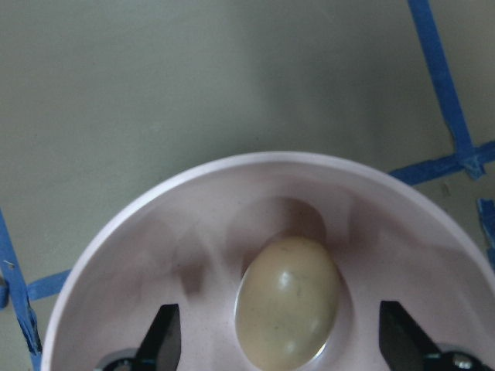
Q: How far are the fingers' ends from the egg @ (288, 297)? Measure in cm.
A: Around 2.2 centimetres to the egg @ (288, 297).
